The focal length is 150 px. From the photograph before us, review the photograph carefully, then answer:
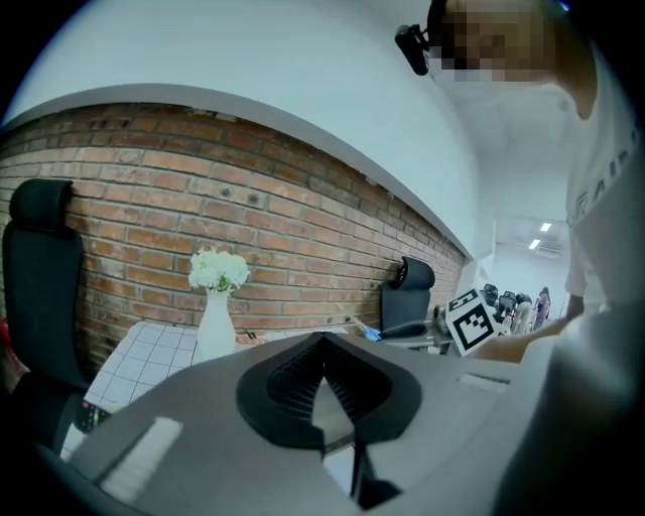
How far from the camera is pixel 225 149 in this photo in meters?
0.36

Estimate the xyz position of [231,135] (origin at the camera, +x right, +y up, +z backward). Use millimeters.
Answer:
(-277, 374, -353)

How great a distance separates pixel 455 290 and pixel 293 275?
2164 mm

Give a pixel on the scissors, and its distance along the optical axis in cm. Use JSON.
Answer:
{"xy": [370, 332], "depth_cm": 26.0}

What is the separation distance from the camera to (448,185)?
2.565 ft

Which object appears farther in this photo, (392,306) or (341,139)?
(392,306)

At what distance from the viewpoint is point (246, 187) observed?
41.3 centimetres

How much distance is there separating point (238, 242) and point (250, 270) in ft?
0.32

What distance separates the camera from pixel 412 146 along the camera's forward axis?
0.54 m

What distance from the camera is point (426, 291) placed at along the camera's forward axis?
0.83 m

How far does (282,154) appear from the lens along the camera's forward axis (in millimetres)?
440

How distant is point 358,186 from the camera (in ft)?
1.98

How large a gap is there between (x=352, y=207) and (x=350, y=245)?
0.524 ft

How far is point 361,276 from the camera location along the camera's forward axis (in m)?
0.69

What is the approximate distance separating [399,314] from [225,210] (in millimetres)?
858

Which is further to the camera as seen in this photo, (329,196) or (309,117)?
(329,196)

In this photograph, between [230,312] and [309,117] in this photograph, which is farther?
[230,312]

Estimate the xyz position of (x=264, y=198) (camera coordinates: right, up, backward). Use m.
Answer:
(-0.179, 0.185, -0.444)
